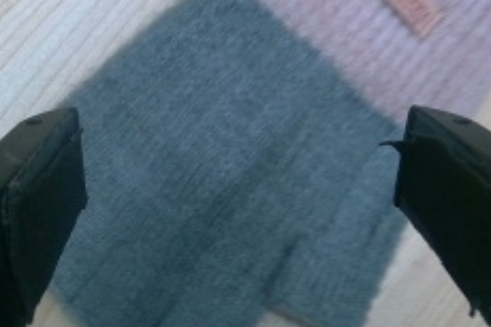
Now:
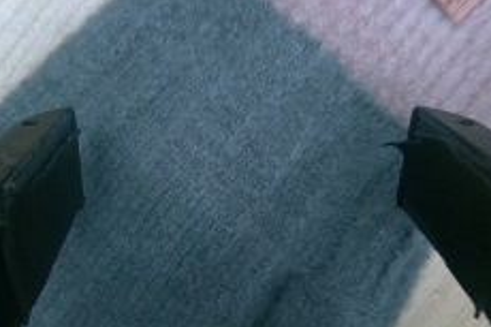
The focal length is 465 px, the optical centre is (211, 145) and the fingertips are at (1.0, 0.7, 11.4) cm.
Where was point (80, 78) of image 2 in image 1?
[132, 78]
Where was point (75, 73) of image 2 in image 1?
[129, 75]
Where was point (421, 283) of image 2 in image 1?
[403, 244]
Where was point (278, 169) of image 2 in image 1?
[288, 149]
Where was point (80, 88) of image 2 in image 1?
[132, 86]
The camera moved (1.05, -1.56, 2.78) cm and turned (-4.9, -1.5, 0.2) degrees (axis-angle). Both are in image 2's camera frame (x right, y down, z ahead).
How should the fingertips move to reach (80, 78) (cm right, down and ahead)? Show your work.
Match in image 1: (132, 78)
Lens distortion: small
Without the rotation = (132, 78) rotated by (4.9, 1.5, -0.2) degrees = (143, 37)
Shift in x = 143 − 80 = 63 px
Pixels from centre = 143 − 211 = -68 px
Depth = (focal length × move right − pixels from centre × move ahead) ÷ shift = (465 × 1.05 − (-68) × 2.78) ÷ 63 = (488.25 − (-189.04)) ÷ 63 = 677.29 ÷ 63 = 10.8 cm
Right of the camera = (x − centre x) × depth ÷ focal length = (80 − 211) × 10.8 ÷ 465 = -3.0 cm
Down from the camera = (y − centre y) × depth ÷ focal length = (78 − 145) × 10.8 ÷ 465 = -1.6 cm
Offset = (right, down, depth) − fingertips = (-3.0, -1.6, 10.8) − (1.0, 0.7, 11.4) = (-4.0, -2.3, -0.6) cm
Would closing now pinch that exact spot? no
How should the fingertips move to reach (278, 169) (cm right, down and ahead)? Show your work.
Match in image 1: (288, 149)
Lens distortion: small
Without the rotation = (288, 149) rotated by (4.9, 1.5, -0.2) degrees = (301, 109)
Shift in y = 109 − 169 = -60 px
Pixels from centre = 109 − 145 = -36 px
Depth = (focal length × move down − pixels from centre × move ahead) ÷ shift = (465 × (-1.56) − (-36) × 2.78) ÷ (-60) = (-725.4 − (-100.08)) ÷ (-60) = -625.32 ÷ (-60) = 10.4 cm
Right of the camera = (x − centre x) × depth ÷ focal length = (278 − 211) × 10.4 ÷ 465 = 1.5 cm
Down from the camera = (y − centre y) × depth ÷ focal length = (169 − 145) × 10.4 ÷ 465 = 0.5 cm
Offset = (right, down, depth) − fingertips = (1.5, 0.5, 10.4) − (1.0, 0.7, 11.4) = (0.5, -0.2, -1.0) cm
Would closing now pinch that exact spot? yes
